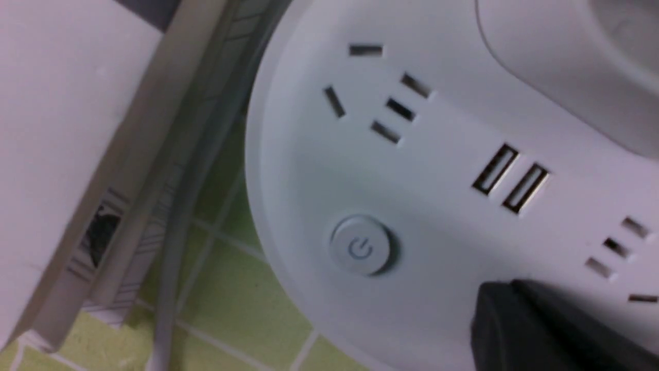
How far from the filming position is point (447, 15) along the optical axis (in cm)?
10.1

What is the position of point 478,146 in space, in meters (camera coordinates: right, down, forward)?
(0.032, -0.011, 0.109)

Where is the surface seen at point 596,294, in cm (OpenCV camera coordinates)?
(6.5, 2.5, 11.8)

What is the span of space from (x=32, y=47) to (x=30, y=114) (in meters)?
0.02

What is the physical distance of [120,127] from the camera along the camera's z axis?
111 mm

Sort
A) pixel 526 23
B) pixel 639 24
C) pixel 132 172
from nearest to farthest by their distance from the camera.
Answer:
pixel 526 23 < pixel 639 24 < pixel 132 172

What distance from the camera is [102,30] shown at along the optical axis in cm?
10.3

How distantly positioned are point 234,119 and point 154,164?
27 millimetres

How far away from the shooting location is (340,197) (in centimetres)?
11.6

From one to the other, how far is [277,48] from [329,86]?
1.5cm

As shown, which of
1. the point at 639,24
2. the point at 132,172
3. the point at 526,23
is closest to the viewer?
the point at 526,23

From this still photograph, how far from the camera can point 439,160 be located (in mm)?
111

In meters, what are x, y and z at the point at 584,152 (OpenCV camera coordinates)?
(0.056, -0.009, 0.108)

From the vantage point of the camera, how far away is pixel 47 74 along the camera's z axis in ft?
0.35

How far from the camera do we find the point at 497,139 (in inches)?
4.27

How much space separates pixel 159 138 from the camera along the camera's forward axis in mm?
128

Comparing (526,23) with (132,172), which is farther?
(132,172)

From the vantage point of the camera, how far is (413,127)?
4.30 inches

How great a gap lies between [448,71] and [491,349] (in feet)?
0.21

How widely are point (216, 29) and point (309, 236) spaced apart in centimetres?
6.0

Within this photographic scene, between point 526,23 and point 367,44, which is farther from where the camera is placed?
point 367,44

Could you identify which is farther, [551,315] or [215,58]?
[215,58]

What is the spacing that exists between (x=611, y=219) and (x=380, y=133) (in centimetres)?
5.9
